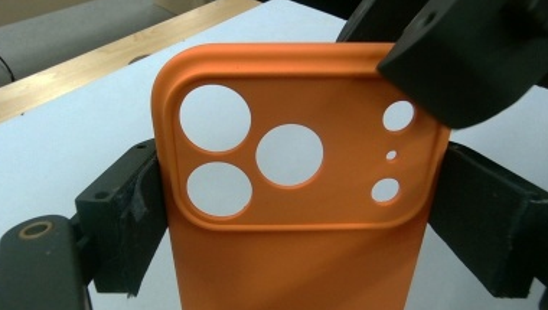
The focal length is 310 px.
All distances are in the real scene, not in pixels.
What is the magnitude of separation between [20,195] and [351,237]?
0.262m

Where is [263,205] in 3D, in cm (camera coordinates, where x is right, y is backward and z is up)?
(-0.3, -8.8, -1.4)

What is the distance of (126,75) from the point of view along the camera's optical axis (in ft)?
1.132

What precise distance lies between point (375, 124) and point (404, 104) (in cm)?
27.6

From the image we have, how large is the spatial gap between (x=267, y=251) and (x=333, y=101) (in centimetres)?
4.8

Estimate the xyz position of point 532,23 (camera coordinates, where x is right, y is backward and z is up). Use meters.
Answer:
(0.043, -0.053, 0.022)

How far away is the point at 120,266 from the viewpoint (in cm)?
6.8

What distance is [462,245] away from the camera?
8.3 cm

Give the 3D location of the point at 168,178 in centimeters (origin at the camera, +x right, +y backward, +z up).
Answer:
(-2.9, -8.4, -0.6)

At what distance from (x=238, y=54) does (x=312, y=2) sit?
4.105 ft

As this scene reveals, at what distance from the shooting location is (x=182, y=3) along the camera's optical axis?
1892mm

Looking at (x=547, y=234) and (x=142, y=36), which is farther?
(x=142, y=36)

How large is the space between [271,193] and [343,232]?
0.025 metres

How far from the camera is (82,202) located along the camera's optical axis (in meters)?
0.065

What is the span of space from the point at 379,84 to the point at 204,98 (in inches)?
10.55

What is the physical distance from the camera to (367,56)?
0.237 ft

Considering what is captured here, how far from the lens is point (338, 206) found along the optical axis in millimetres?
89

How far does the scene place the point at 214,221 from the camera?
8.9cm

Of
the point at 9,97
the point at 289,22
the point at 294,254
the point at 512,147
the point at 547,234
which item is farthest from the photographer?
the point at 289,22

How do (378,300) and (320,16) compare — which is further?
(320,16)

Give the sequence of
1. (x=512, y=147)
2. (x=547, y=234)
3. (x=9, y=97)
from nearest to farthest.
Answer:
(x=547, y=234)
(x=512, y=147)
(x=9, y=97)

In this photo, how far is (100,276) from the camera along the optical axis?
0.069 m
